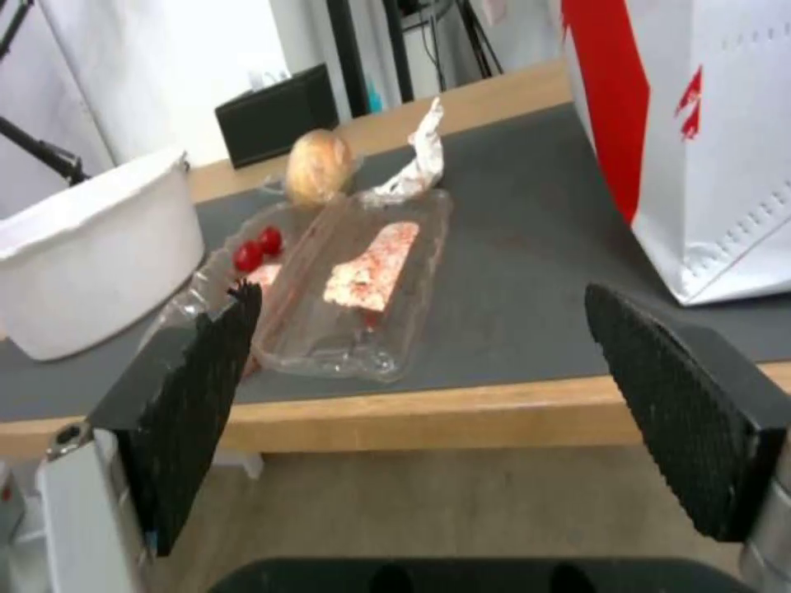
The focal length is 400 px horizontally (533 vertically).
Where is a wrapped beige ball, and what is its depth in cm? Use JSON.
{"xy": [318, 165], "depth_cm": 47.2}
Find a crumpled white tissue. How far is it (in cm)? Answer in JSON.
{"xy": [417, 161], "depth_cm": 47.7}
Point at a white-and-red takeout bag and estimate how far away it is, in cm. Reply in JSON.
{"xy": [709, 123], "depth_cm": 18.1}
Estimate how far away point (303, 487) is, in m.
1.214
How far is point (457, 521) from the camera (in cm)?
103.5
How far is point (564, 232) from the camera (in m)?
0.301
